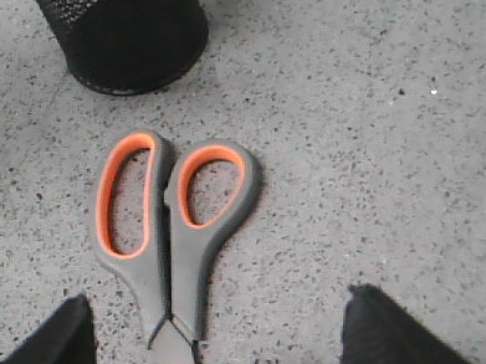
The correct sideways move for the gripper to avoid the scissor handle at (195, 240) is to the right.
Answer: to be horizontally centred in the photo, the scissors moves right.
